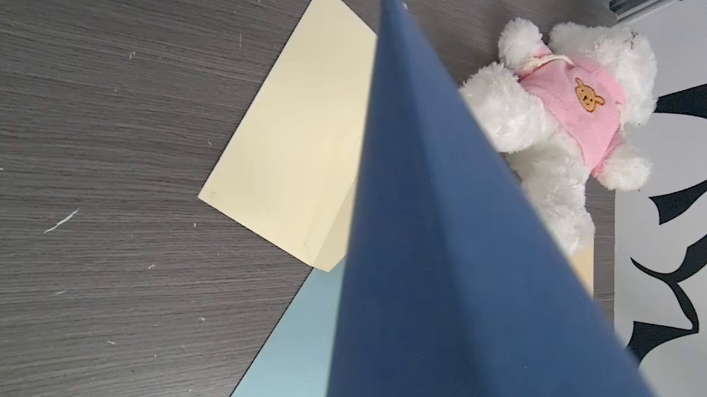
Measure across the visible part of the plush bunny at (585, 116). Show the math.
True span ≈ 21.3 cm
Edges: (522, 19), (633, 189)
Span in pixels = √((633 − 522)² + (189 − 19)²) = 203 px
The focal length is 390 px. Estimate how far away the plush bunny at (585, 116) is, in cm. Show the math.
Depth = focal length × true span ÷ span in pixels = 390 × 21.3 ÷ 203 = 40.9 cm
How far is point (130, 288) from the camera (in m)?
0.286
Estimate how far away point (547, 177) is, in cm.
38.5
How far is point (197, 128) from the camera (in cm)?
30.8
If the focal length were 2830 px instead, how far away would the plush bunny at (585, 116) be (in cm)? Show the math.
Depth = focal length × true span ÷ span in pixels = 2830 × 21.3 ÷ 203 = 296.9 cm
